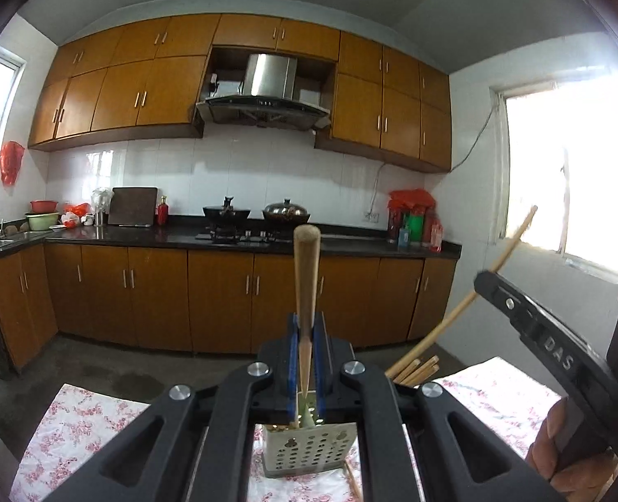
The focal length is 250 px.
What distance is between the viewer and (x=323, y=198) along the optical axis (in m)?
1.992

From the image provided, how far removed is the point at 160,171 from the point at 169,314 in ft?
3.535

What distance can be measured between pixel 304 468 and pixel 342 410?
341 mm

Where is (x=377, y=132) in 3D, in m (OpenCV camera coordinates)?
(0.489, -0.848, 1.620)

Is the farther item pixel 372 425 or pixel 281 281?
pixel 281 281

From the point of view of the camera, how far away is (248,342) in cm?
146.4

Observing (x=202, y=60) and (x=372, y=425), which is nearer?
(x=372, y=425)

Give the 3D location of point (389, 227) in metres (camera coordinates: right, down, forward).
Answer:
(0.696, -0.202, 2.100)

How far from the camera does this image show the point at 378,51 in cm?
148.2

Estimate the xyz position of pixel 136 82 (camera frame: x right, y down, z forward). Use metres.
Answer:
(-1.153, -1.154, 1.112)

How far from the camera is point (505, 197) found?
1424mm

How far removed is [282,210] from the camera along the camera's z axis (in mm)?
1564

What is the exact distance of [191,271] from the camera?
1290 mm

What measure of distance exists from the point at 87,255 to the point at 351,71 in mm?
2148

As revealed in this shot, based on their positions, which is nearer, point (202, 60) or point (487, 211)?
point (202, 60)

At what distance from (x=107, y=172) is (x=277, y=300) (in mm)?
1721

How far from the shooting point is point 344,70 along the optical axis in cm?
146.4

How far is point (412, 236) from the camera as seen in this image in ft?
6.588

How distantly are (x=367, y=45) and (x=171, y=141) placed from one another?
5.573ft

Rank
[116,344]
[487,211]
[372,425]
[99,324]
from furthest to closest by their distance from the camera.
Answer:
[487,211] → [116,344] → [99,324] → [372,425]

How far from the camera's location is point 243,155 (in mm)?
1771

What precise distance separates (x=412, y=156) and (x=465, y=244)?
794 mm

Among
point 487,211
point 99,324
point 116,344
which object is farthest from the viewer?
point 487,211
